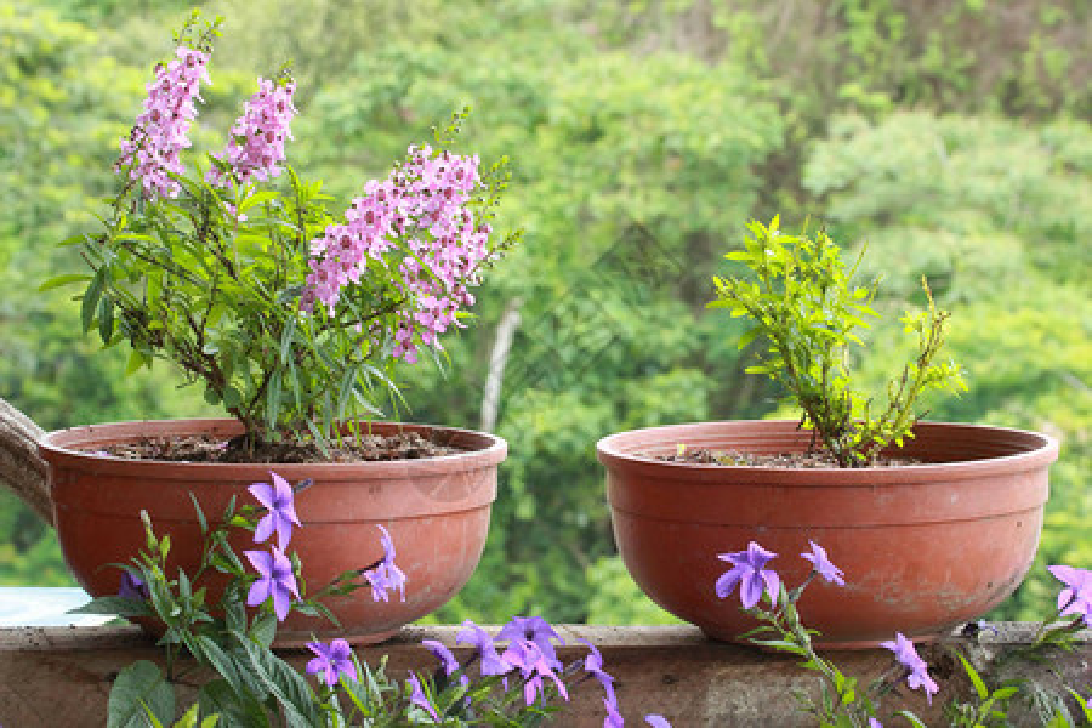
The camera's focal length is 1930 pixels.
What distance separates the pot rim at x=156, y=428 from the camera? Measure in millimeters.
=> 1385 mm.
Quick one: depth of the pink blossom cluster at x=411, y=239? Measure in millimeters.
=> 1229 mm.
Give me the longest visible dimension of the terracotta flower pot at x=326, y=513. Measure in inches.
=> 10.7 in.
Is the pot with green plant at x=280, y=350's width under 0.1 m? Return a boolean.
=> False
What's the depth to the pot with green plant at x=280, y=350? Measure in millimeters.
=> 1165 mm.
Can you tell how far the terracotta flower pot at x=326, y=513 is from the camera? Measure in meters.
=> 1.188 m.
